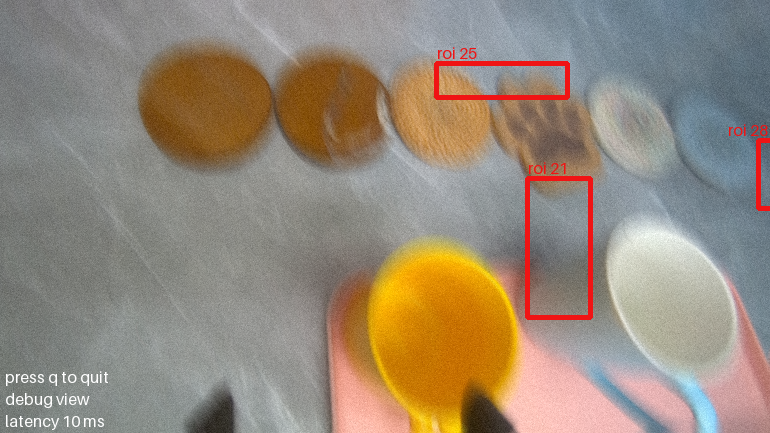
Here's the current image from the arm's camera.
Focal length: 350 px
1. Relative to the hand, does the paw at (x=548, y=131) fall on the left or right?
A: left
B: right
B
